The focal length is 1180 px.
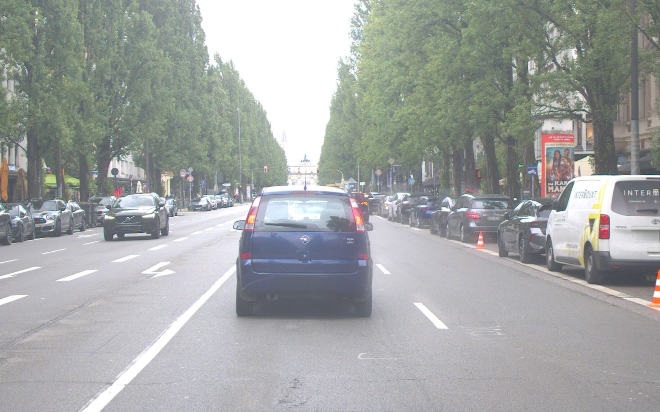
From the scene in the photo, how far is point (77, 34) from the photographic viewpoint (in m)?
71.8

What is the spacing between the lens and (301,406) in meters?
8.31

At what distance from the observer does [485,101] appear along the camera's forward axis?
5372 cm

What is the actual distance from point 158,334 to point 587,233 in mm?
10522

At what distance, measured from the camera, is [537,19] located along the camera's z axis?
43.3 meters

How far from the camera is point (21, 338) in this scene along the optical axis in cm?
1213

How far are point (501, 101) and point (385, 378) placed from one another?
43.6 m

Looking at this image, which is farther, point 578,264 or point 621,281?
point 578,264

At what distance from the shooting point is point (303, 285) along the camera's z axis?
1350cm

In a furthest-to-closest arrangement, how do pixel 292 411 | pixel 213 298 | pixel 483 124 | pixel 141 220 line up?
pixel 483 124 > pixel 141 220 > pixel 213 298 > pixel 292 411

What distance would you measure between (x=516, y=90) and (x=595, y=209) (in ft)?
107

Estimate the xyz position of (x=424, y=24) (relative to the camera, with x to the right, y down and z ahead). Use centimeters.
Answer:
(490, -894, 5977)

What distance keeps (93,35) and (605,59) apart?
1951 inches

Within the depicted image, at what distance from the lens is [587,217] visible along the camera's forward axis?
20906 millimetres

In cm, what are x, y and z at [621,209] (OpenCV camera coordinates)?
(483, 12, 1935)

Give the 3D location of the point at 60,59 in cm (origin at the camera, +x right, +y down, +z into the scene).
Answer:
(-1609, -852, 7096)

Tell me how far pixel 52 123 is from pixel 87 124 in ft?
14.6

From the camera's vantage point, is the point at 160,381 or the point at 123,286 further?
the point at 123,286

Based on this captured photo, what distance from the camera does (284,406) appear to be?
8.32 m

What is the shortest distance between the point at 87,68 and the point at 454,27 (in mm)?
22148

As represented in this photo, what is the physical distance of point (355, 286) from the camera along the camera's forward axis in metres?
13.5

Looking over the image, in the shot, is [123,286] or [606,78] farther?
[606,78]

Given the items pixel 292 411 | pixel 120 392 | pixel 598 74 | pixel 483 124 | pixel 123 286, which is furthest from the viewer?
pixel 483 124
